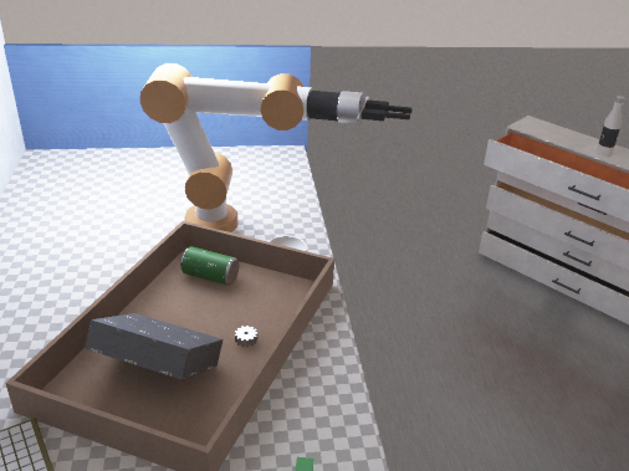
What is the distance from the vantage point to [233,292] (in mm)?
1558

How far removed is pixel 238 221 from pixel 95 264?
0.378 metres

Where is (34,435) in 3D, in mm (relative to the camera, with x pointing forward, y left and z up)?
(1181, 484, -346)

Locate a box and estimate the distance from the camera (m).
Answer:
(154, 344), 1.230 m

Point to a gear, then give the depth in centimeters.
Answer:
(245, 336), 140.5 centimeters

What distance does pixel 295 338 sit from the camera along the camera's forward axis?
140.6 cm

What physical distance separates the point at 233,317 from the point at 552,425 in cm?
131.5

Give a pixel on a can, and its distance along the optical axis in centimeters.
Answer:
(209, 265), 155.1 centimeters

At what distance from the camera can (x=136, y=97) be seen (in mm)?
2086

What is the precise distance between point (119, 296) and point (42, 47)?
3.006ft

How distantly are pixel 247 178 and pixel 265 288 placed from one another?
1.813 feet

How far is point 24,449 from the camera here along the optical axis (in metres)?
1.155

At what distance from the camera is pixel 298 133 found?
7.275ft

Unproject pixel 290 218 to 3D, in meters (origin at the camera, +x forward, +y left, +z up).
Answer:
(1.849, 0.066, 0.048)

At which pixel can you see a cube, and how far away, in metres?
[303, 470], 1.121 metres

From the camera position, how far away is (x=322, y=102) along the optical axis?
1.634m

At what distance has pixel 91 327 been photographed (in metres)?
1.269

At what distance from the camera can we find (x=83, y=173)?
2.019m
